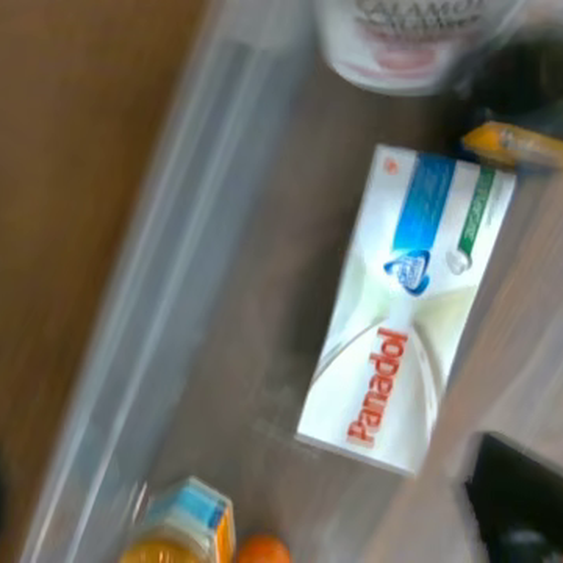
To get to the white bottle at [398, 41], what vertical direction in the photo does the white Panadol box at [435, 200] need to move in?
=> up
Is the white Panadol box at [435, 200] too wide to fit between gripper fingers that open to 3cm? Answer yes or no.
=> yes
